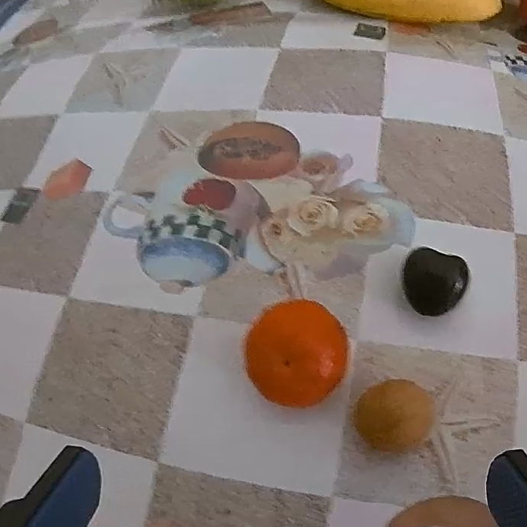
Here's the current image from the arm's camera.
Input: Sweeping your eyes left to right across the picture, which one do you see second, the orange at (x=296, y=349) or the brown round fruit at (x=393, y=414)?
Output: The brown round fruit.
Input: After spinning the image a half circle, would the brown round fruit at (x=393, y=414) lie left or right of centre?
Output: Left.
